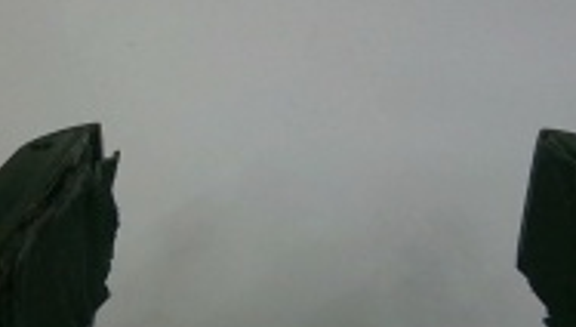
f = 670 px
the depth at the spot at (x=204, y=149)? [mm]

approx. 186mm

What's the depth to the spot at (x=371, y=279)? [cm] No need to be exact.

approx. 16cm

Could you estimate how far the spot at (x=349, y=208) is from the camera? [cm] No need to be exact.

approx. 17cm

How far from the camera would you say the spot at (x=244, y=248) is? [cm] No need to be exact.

approx. 17cm

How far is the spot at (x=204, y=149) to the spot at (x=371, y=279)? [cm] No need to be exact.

approx. 6cm

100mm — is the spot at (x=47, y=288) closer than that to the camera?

yes

